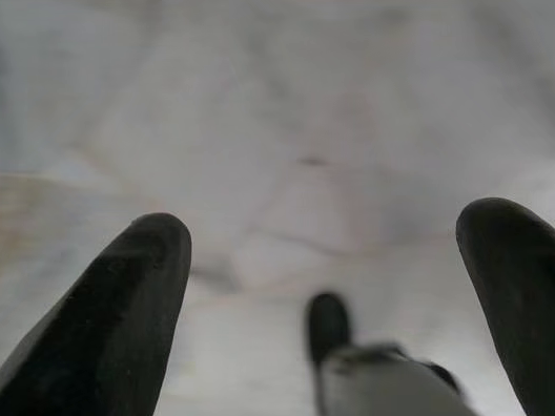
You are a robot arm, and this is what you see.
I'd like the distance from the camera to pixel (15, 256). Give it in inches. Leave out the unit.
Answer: 30.2
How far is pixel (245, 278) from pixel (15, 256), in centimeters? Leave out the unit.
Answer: 42.0
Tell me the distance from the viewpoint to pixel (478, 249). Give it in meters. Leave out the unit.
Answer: 0.092
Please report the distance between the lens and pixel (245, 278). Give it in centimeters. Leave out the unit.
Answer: 67.6
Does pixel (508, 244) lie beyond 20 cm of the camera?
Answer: No.
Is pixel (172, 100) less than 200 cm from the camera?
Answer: Yes.
